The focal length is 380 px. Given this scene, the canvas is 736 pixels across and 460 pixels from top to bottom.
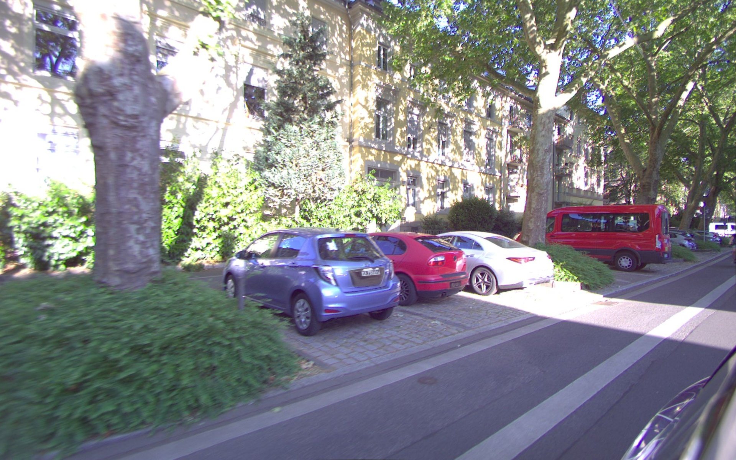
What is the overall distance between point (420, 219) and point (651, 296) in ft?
52.0

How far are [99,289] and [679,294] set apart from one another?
11.4 meters

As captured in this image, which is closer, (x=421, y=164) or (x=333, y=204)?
(x=333, y=204)

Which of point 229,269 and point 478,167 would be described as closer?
point 229,269

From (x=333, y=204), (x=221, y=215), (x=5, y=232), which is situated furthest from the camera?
(x=333, y=204)

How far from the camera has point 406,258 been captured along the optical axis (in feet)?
24.7

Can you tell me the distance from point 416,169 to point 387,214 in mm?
8268

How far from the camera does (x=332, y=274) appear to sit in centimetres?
531

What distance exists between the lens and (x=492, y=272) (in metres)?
8.70

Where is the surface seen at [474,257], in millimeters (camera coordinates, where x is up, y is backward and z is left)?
(-717, -9005, -2642)

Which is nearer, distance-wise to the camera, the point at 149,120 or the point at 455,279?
the point at 149,120

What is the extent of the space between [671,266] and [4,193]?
74.0ft

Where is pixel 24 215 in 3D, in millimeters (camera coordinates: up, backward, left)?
(223, -8848, 7867)

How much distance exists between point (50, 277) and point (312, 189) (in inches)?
377

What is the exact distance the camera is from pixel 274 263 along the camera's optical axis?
6088mm

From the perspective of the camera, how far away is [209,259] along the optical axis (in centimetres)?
1182

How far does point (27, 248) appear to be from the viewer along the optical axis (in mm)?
9152

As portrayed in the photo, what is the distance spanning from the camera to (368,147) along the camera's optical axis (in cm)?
2044

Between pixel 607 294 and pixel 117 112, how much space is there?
1046 centimetres

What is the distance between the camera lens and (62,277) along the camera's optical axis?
493 centimetres

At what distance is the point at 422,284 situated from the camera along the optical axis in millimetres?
7254

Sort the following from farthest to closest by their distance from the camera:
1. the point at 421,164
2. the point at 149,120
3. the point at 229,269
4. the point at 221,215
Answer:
the point at 421,164
the point at 221,215
the point at 229,269
the point at 149,120

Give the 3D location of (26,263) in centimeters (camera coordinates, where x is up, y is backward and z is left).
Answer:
(-89, -926, 820)
